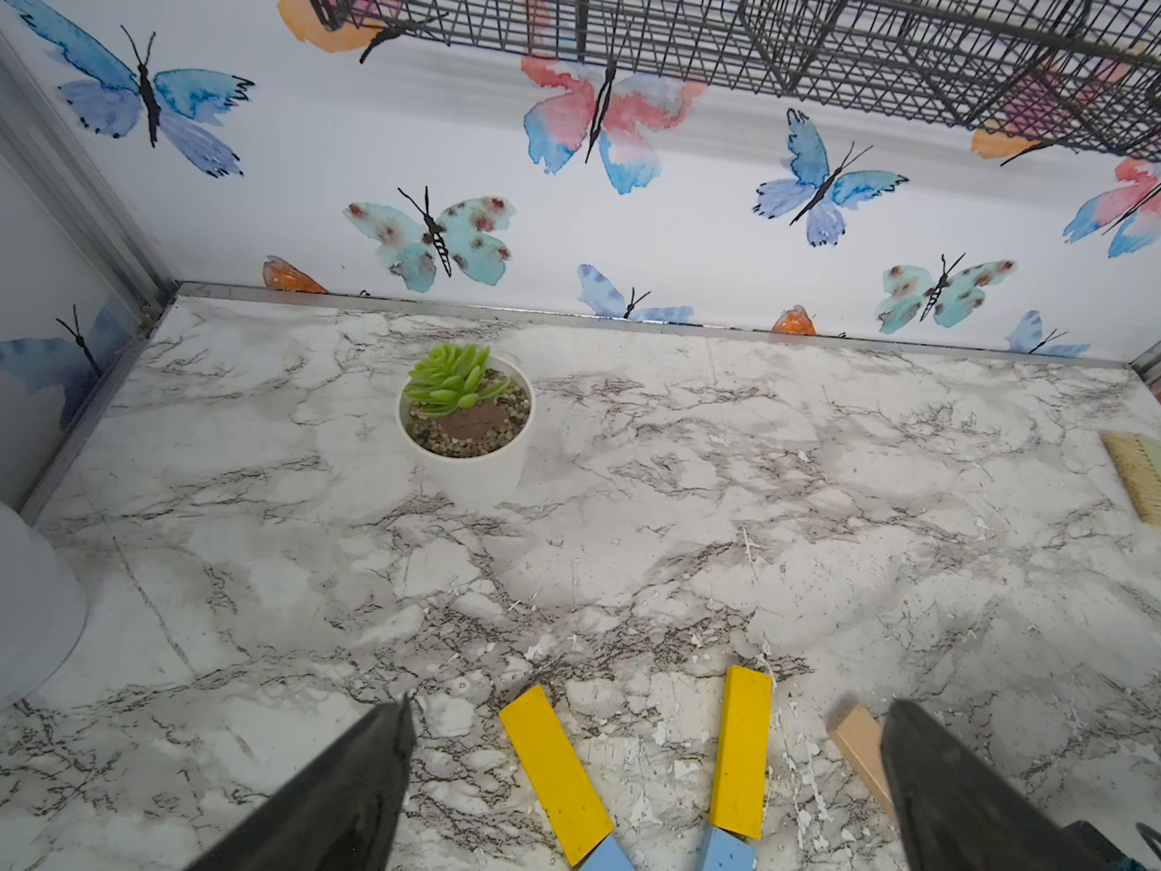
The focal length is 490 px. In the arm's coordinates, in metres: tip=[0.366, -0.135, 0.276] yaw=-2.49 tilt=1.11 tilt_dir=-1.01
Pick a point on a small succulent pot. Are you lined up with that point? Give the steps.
Small succulent pot: at (467, 446)
Spot straight below the gripper: (559, 789)
Gap right in the picture ~ -0.081 m
Gap up in the picture ~ 0.175 m
Picture right, in the arm's axes = (cos(yaw), sin(yaw)) = (cos(-2.49), sin(-2.49)) = (-0.795, -0.606)
Picture up, in the arm's axes = (-sin(yaw), cos(yaw)) = (0.606, -0.795)
Move = gap right * picture right + gap up * picture up = -0.081 * (-0.795, -0.606) + 0.175 * (0.606, -0.795) = (0.170, -0.090) m
Target = tip + move = (0.366, -0.135) + (0.170, -0.090) = (0.536, -0.225) m
Distance to move = sqrt(0.170**2 + (-0.090)**2) = 0.192 m
Lined up (within 0.02 m)? 0.192 >= 0.02, so no
